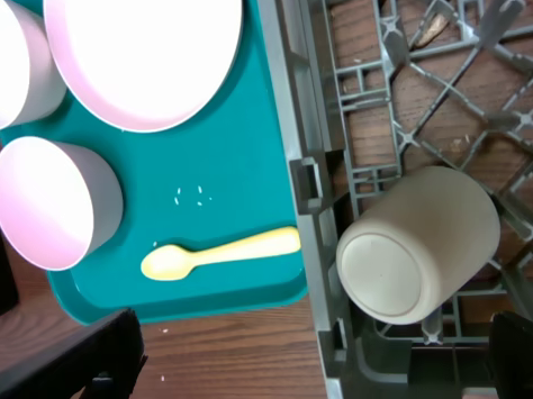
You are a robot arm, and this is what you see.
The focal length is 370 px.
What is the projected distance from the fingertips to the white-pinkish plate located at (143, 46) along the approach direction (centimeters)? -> ~26.1 centimeters.
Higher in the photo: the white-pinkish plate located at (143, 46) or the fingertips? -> The white-pinkish plate located at (143, 46).
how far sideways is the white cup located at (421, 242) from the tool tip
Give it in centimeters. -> 4.8 centimeters right.
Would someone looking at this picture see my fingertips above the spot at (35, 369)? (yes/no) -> Yes.
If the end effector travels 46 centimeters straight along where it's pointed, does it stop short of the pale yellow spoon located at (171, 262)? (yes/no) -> No.
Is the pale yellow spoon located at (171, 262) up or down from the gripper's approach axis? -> Down.
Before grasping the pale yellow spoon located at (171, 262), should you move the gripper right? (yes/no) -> No.
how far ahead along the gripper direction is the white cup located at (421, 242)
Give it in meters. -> ~0.068 meters.
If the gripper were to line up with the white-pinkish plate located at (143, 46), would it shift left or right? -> Left.
